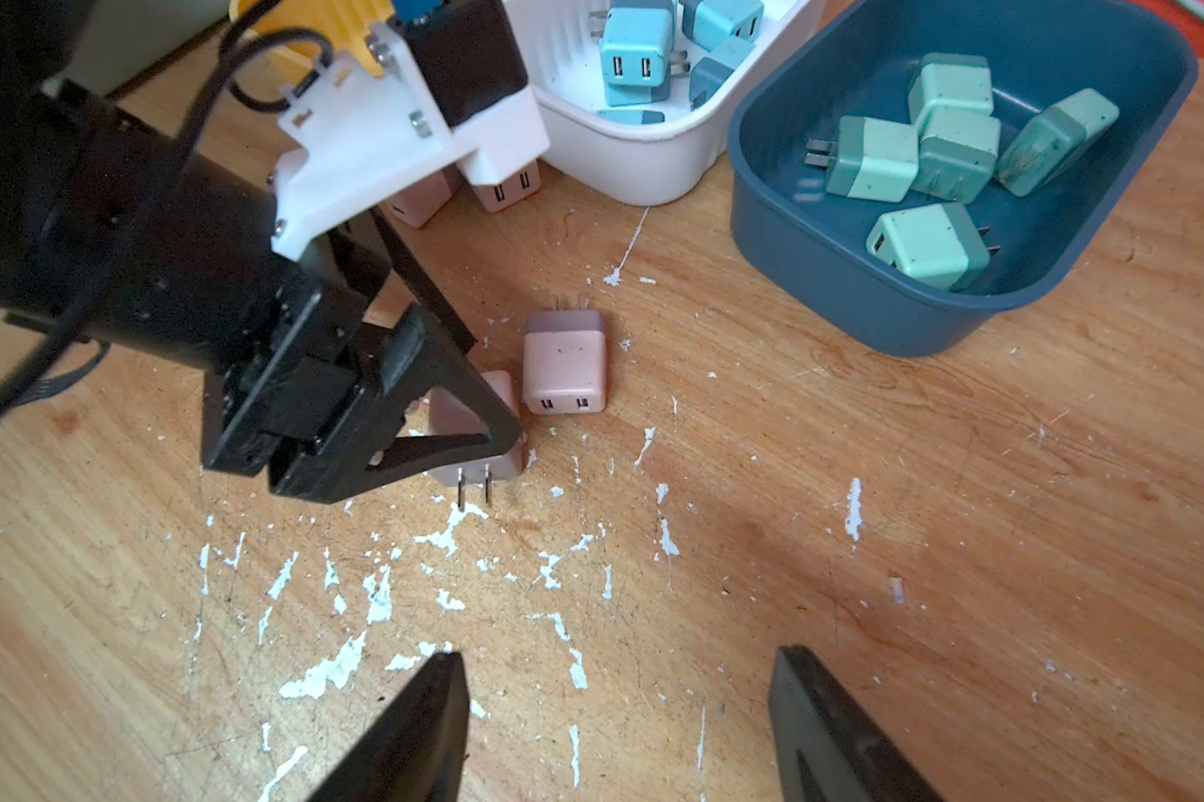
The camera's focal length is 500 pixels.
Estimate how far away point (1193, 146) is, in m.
0.323
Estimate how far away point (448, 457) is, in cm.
19.7
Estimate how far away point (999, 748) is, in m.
0.197
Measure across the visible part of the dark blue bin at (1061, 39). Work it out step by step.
Actual span: about 16.8 cm
Opposite edges: (810, 40), (1091, 237)
Span in the image = sqrt((1091 - 810)^2 + (237 - 40)^2) = 343 px
